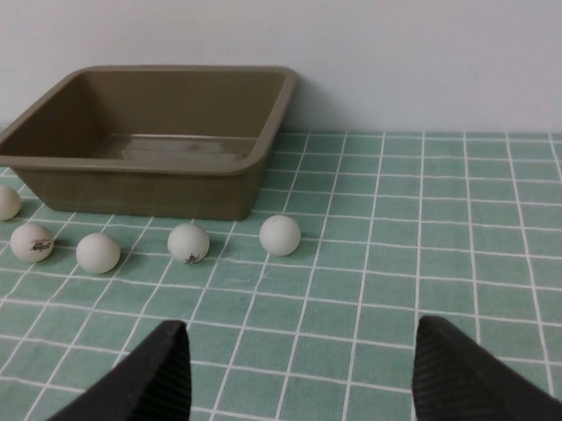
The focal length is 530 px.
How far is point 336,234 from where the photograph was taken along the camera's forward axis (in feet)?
1.769

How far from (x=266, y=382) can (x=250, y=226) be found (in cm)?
19.3

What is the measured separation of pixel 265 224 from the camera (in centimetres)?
50.7

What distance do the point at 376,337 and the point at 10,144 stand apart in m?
0.443

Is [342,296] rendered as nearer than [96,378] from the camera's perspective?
No

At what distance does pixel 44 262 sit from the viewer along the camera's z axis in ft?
1.818

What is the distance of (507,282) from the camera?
1.526ft

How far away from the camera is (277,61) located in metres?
0.651

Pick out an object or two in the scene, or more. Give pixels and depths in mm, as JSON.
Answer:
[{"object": "box", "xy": [131, 170], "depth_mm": 512}, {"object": "ball", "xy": [280, 235], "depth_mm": 499}]

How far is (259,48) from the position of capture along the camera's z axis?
64.4cm

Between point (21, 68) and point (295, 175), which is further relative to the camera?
point (21, 68)

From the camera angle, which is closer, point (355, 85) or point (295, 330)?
point (295, 330)

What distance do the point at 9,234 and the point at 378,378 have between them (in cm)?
43.7

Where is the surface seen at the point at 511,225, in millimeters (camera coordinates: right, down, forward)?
(226, 15, 523)

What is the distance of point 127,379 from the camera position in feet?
0.289

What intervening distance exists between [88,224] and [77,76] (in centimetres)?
21.8

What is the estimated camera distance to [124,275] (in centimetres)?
52.5

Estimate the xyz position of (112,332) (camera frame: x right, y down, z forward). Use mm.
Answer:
(-149, 108, 470)
